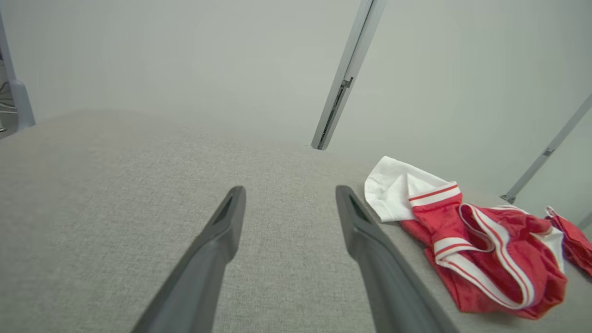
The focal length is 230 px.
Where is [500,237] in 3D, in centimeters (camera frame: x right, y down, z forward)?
(21.8, 6.6, 23.3)

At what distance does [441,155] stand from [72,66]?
1.355 metres

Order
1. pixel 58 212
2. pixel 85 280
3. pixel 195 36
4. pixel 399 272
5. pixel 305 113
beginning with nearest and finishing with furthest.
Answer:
pixel 399 272 < pixel 85 280 < pixel 58 212 < pixel 195 36 < pixel 305 113

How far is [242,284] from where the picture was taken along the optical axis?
0.189 metres

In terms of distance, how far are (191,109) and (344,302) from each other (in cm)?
75.8

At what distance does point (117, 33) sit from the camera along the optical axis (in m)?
0.618

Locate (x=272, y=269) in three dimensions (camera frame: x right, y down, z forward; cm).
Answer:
(-2.2, 8.6, 20.8)

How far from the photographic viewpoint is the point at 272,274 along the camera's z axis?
204mm

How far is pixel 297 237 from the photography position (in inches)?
9.68

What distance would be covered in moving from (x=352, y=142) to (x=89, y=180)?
0.793m

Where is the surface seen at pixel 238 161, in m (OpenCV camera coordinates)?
(-0.089, -0.023, 0.351)

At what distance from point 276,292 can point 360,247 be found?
0.139 meters

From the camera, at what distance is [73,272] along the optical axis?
16.0 centimetres

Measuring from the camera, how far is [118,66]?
0.666 m

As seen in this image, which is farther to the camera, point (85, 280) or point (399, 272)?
point (85, 280)

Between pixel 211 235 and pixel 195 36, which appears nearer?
pixel 211 235

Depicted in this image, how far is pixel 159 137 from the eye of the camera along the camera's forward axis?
0.360 metres

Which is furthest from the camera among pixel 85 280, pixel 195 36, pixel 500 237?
pixel 195 36

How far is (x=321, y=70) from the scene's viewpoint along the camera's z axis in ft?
2.381

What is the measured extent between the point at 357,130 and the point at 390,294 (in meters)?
0.846

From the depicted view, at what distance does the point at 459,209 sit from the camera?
283 mm

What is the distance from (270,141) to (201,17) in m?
0.455
